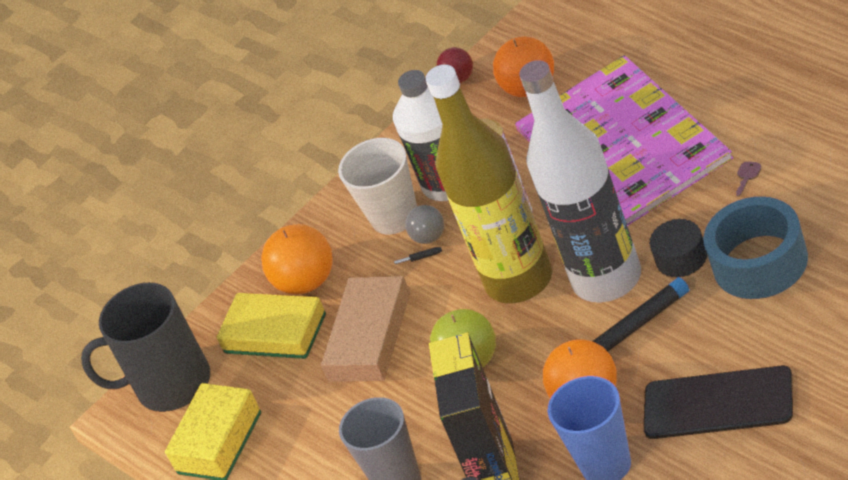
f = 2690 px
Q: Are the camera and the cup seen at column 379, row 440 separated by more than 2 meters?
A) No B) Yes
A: B
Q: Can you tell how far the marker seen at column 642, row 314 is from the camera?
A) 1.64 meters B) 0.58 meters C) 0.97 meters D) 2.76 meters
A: D
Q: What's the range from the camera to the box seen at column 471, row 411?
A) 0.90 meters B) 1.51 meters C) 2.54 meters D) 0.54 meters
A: C
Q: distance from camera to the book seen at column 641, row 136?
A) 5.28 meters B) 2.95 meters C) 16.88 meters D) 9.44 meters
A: B
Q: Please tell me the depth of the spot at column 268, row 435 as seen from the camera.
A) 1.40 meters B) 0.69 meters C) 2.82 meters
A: C
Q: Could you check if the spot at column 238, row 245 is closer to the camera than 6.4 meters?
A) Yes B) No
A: A
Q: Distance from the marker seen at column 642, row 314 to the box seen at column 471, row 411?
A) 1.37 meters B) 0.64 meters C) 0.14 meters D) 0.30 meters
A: D
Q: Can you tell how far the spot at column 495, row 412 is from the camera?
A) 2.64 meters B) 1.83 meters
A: A
